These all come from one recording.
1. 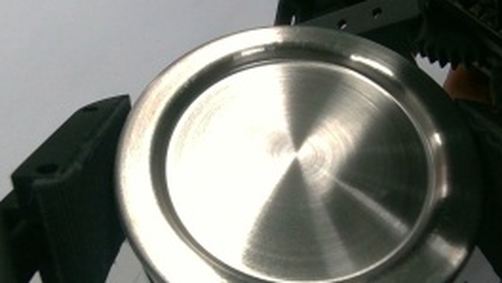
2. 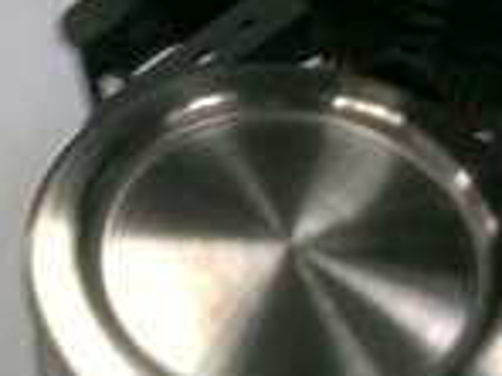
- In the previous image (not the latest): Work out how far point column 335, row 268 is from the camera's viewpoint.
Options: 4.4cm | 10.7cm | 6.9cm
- 6.9cm
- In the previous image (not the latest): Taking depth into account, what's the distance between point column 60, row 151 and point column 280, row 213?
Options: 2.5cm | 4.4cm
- 4.4cm
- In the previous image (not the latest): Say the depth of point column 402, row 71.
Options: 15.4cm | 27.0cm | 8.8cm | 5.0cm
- 8.8cm
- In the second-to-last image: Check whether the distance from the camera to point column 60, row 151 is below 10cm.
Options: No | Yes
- Yes
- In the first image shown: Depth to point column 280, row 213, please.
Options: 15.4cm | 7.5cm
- 7.5cm
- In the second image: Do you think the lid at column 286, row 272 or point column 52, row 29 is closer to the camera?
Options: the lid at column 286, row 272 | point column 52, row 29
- the lid at column 286, row 272
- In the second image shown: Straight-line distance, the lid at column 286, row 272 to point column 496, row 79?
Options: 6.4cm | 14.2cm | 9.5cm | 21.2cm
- 6.4cm
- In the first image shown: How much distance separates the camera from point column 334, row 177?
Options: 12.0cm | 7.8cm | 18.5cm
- 7.8cm
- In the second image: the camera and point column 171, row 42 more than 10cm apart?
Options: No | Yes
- Yes
